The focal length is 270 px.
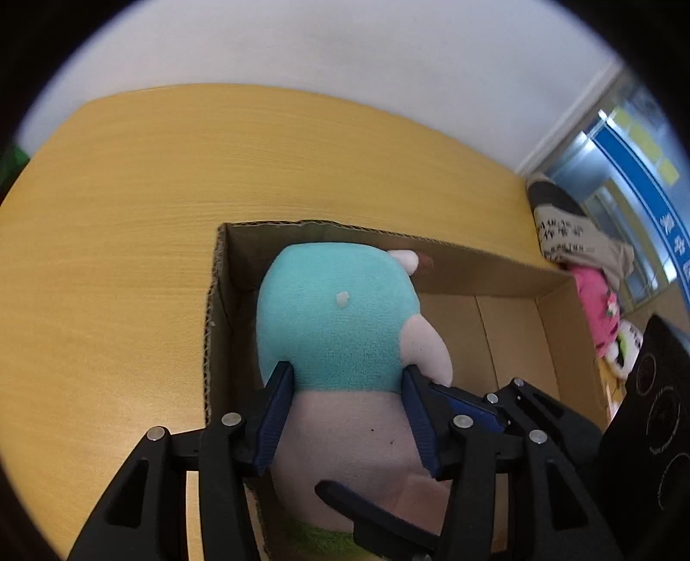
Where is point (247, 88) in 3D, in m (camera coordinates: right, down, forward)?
(-0.195, -0.411, 0.369)

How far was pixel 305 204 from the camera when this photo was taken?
27.0cm

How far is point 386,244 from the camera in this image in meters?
0.165

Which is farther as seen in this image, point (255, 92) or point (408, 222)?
point (255, 92)

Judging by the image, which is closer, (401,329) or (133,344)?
(401,329)

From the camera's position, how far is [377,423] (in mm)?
102

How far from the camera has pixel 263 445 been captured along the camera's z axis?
72mm

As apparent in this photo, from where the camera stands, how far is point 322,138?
34.8cm

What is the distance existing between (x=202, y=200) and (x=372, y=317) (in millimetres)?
218

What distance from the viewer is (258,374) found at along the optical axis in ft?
0.553

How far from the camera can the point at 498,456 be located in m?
0.060

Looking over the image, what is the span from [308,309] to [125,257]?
19.0cm

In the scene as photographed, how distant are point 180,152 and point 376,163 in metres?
0.278

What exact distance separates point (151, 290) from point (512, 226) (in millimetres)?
600

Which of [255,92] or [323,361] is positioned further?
[255,92]

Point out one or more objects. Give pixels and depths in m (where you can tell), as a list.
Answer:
- pink plush (597, 302)
- panda plush (621, 345)
- open cardboard box (216, 302): 0.121 m
- yellow wooden table (130, 207): 0.187 m
- plush toy (341, 328): 0.109 m

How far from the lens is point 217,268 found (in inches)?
4.88

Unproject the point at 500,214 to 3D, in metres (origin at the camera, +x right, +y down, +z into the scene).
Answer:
(0.317, -0.172, 0.459)
